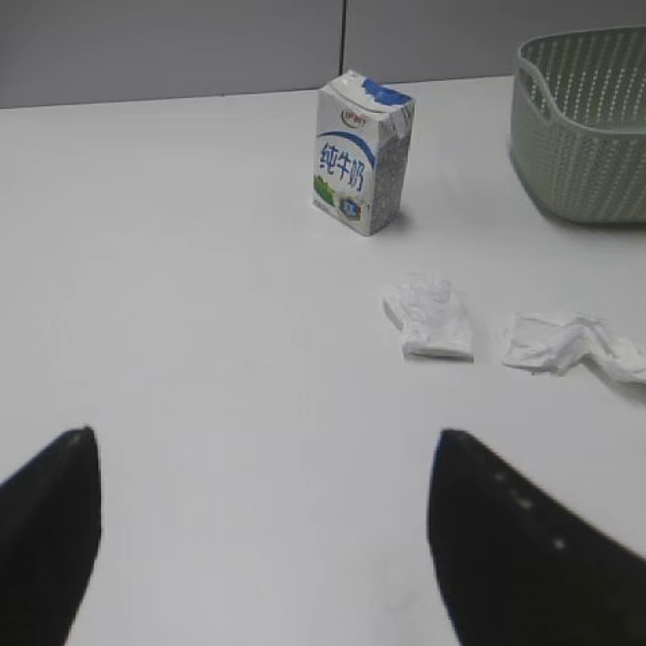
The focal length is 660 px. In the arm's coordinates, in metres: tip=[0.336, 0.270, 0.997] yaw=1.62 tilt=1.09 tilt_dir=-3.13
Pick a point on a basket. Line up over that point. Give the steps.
Basket: pixel (598, 135)
Spot straight below the gripper: below the picture
Offset right in the picture ≈ 0.246 m
Offset up in the picture ≈ 0.344 m
Picture right, in the arm's axes = (cos(yaw), sin(yaw)) = (cos(1.62), sin(1.62)) = (-0.049, 0.999)
Picture up, in the arm's axes = (-sin(yaw), cos(yaw)) = (-0.999, -0.049)
Move = offset right · picture right + offset up · picture up = 0.246 · (-0.049, 0.999) + 0.344 · (-0.999, -0.049) = (-0.356, 0.229) m
New position = tip + move = (0.336, 0.270) + (-0.356, 0.229) = (-0.020, 0.499) m
Distance to move = √((-0.356)² + 0.229²) = 0.423 m
Already lined up (within 0.02 m)? 0.423 ≥ 0.02, so no
